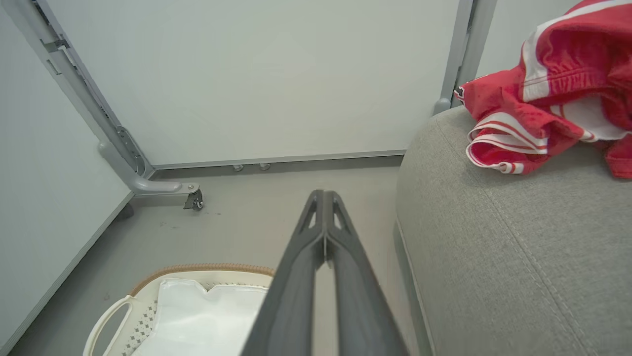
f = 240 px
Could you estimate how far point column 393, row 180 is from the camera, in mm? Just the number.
761
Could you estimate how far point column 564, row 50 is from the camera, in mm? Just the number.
188
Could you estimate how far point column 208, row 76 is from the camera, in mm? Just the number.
640
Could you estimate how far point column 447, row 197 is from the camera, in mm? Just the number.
301
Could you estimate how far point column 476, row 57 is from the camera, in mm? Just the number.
577
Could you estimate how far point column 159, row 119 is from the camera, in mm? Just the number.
728
